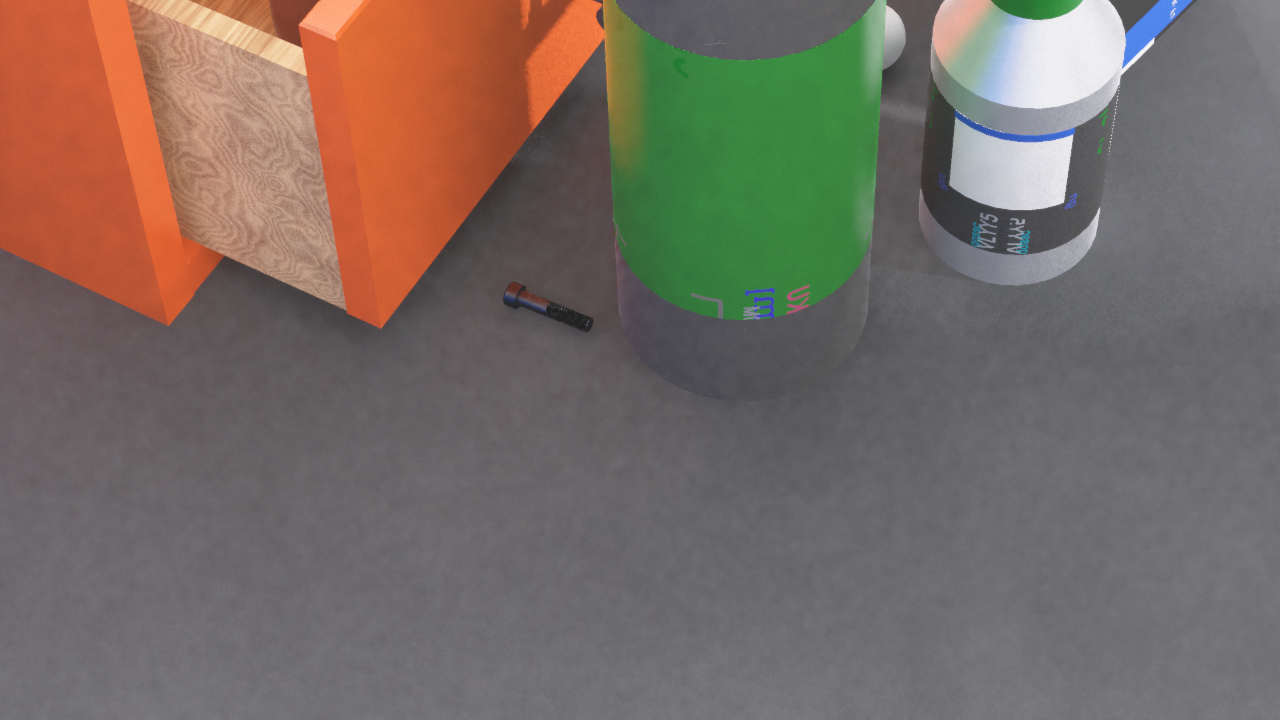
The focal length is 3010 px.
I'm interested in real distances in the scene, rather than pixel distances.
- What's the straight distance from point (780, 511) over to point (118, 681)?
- ~19.4 cm
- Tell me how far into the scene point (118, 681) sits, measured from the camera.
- ~84.1 cm
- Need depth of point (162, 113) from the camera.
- ~87.0 cm
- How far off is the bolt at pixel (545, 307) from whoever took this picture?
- ~90.8 cm
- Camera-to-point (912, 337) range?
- ~90.5 cm
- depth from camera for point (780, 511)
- ~86.9 cm
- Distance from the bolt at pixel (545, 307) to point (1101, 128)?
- ~17.4 cm
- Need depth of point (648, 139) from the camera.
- ~81.3 cm
